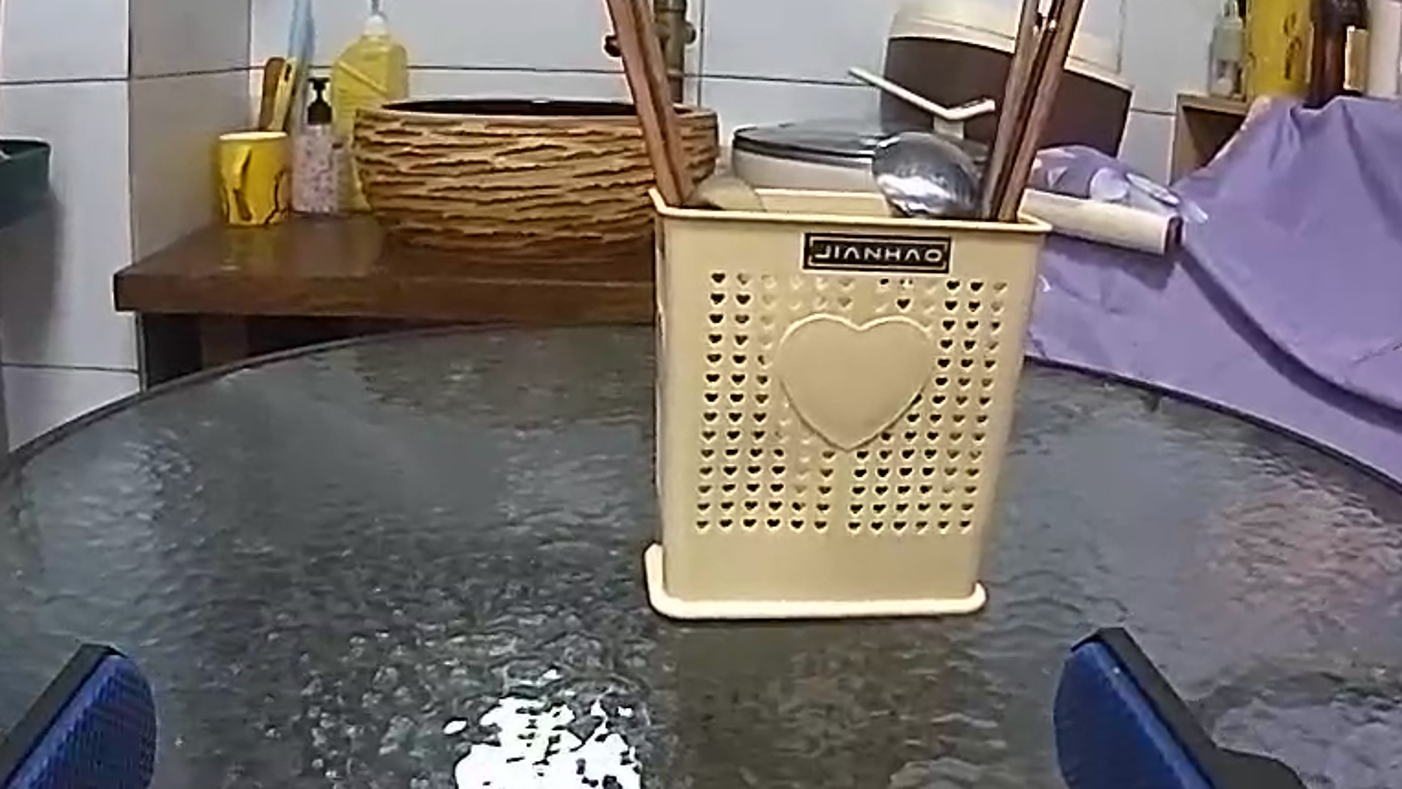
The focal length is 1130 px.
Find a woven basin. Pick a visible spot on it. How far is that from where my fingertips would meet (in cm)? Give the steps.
Where the fingertips would meet: pixel (606, 616), depth ≈ 13.1 cm
Woven basin: pixel (481, 177), depth ≈ 103.3 cm
Ahead = object depth - fingertip depth = 103.3 - 13.1 = 90.2 cm
Right of the fingertips ≈ -11.6 cm
Down from the fingertips ≈ -16.9 cm
Distance = sqrt(ahead^2 + right^2 + down^2) = sqrt(90.2^2 + (-11.6)^2 + (-16.9)^2) = 92.5 cm
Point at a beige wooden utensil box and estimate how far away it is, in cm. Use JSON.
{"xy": [839, 342], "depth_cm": 38.9}
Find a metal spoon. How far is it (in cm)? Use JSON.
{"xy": [931, 177], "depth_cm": 45.2}
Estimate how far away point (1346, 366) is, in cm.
83.4
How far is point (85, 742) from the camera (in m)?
0.096
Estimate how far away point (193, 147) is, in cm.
121.5
